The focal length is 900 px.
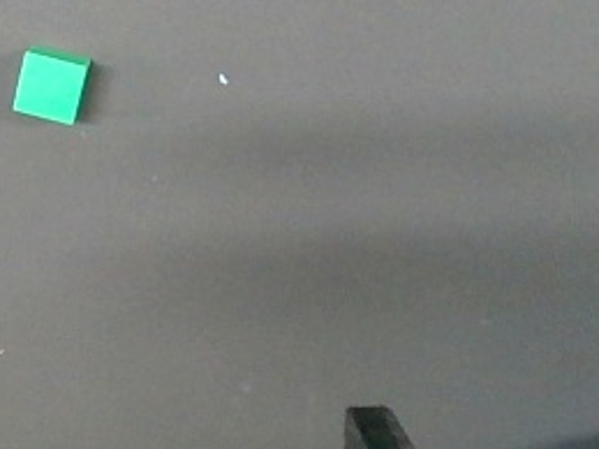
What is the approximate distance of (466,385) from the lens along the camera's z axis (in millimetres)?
617

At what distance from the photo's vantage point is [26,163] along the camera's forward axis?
0.531 m

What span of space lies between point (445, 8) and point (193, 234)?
0.203 metres

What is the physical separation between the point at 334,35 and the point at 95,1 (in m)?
0.143

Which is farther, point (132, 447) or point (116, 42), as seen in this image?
point (132, 447)

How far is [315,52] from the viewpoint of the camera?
536mm

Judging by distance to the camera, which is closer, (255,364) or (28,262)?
(28,262)

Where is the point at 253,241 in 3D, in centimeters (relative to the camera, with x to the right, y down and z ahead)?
(-3.0, 1.0, 56.7)

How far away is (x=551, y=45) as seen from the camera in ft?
1.823

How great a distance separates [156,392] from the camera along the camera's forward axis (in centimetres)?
58.9

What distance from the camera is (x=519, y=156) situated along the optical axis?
1.883 ft

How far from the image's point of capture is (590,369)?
0.625 metres

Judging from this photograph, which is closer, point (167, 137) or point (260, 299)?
point (167, 137)

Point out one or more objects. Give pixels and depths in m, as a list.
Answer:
- green cube (49, 86): 0.489 m

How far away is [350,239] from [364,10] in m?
0.142

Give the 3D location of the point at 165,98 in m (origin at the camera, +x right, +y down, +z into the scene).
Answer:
(-0.081, -0.076, 0.531)

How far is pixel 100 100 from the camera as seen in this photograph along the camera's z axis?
526 mm

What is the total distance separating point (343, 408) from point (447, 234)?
0.434ft
